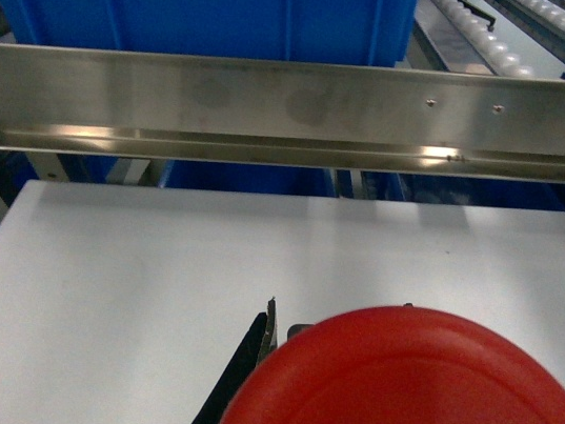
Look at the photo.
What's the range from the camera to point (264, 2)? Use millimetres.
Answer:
Approx. 316 millimetres
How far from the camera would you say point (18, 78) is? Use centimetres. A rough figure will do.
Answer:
Approx. 35 centimetres
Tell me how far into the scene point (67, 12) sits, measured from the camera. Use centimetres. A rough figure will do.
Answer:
Approx. 33 centimetres
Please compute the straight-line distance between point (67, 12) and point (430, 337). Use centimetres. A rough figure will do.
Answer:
Approx. 35 centimetres
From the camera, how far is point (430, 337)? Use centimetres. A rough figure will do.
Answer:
Approx. 8 centimetres
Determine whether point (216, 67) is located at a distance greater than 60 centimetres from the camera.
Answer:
No
